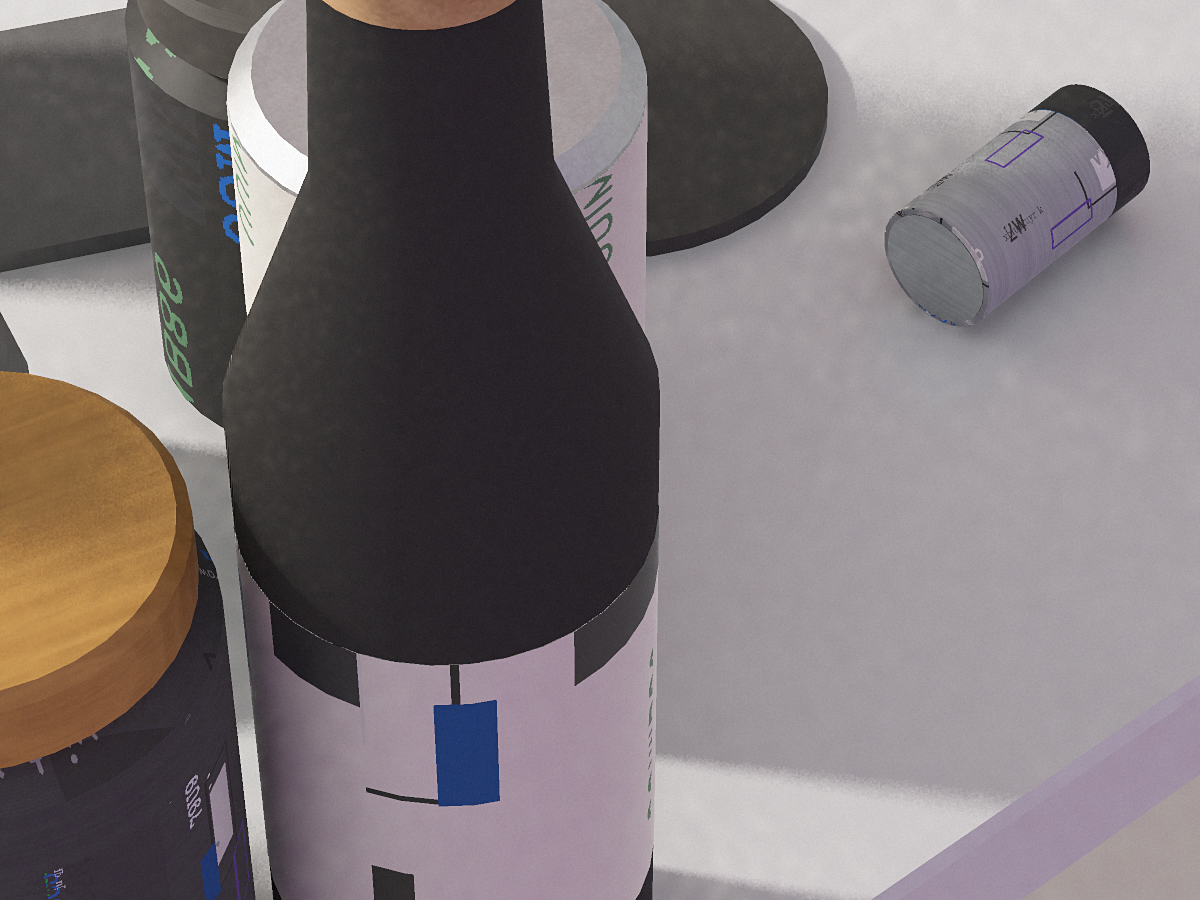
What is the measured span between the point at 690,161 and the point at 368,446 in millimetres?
270

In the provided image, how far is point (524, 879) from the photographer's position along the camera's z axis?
1.795ft

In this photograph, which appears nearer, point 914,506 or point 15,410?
point 15,410

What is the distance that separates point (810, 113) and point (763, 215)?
1.12 inches

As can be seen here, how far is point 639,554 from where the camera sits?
0.520 meters

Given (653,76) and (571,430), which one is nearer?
(571,430)

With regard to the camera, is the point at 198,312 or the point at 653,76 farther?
the point at 653,76

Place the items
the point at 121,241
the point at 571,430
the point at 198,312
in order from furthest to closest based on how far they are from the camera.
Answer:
the point at 121,241
the point at 198,312
the point at 571,430

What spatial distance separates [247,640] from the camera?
54.0 centimetres

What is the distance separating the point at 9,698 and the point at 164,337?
220 millimetres

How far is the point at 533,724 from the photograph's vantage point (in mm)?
523

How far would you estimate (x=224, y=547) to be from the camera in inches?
26.80

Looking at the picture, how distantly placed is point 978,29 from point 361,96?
34.3cm

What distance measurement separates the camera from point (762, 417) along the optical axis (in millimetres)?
703

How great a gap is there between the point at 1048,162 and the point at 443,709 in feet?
0.798

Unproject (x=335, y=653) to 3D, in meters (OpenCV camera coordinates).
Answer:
(-0.036, 0.028, 0.514)

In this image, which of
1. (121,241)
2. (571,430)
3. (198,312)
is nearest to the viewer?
(571,430)

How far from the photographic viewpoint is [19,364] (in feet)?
2.137

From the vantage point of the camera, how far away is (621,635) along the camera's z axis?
1.723ft

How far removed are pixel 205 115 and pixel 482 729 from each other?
0.520 feet

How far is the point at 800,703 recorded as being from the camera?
2.149ft

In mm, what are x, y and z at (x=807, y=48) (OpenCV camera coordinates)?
(43, -83, 771)

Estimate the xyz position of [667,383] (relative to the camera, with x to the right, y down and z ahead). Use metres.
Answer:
(0.013, -0.013, 0.710)
